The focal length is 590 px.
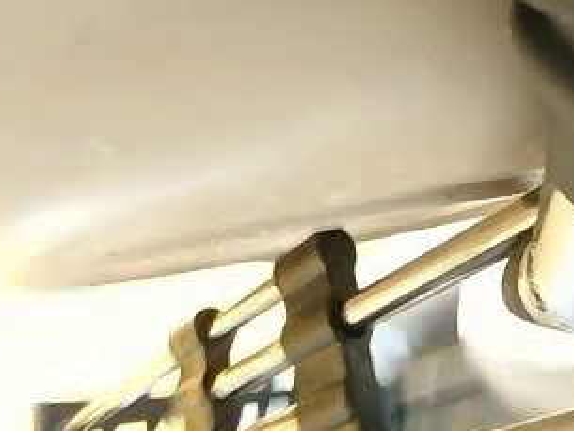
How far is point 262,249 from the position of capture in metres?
0.144

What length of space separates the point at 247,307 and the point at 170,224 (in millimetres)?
70

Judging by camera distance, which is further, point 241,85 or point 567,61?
point 241,85

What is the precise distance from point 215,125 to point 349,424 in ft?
0.283

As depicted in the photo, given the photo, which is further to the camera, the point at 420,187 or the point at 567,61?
the point at 420,187

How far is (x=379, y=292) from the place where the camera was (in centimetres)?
13.9

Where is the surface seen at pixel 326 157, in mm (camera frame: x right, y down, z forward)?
(8, -12, 120)

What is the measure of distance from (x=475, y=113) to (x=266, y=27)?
54 millimetres

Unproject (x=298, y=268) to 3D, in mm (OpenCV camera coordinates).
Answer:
(3, 13, 146)

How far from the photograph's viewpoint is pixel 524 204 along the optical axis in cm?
12.1

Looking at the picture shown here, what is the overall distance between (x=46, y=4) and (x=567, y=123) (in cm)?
9.6

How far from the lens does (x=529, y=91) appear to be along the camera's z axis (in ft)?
0.332

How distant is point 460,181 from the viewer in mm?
121

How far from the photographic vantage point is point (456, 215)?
0.144 meters

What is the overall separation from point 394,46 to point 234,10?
3.6 centimetres

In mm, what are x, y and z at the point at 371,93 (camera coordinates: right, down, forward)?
(18, -27, 125)

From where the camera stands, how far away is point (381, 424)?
0.526 feet

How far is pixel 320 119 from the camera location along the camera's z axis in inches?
4.90

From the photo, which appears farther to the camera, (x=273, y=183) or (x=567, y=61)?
(x=273, y=183)

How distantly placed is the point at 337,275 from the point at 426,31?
61 mm

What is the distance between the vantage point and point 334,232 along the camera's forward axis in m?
0.141
